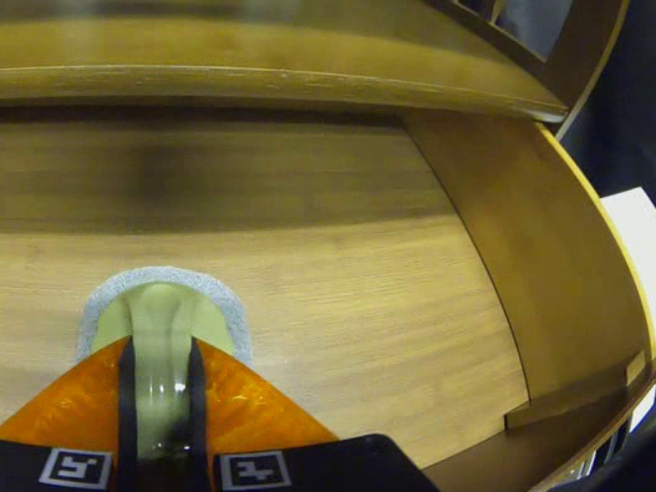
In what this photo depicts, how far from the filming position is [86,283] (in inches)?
7.26

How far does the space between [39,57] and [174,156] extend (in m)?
0.150

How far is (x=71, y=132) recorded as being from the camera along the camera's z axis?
23.5 centimetres

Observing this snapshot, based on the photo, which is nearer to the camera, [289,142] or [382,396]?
[382,396]

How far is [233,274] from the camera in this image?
0.727 ft

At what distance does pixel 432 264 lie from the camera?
0.899ft

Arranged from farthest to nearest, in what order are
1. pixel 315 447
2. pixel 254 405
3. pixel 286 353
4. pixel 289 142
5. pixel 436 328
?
pixel 289 142, pixel 436 328, pixel 286 353, pixel 254 405, pixel 315 447

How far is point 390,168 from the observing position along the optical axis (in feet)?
1.055

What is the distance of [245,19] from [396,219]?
18.0 centimetres

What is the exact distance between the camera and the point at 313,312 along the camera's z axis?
0.737 feet

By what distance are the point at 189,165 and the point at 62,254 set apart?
11.2cm

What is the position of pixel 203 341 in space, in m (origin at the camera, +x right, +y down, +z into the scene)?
(-0.041, 0.040, 0.137)

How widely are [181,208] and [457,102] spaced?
0.173 meters

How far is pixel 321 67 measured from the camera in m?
0.158

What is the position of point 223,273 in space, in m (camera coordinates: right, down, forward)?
(-0.057, 0.018, 0.220)

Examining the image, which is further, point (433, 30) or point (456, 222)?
point (456, 222)

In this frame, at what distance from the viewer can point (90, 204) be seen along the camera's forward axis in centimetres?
21.2

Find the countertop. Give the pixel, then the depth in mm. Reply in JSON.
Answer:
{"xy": [127, 49], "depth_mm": 127}
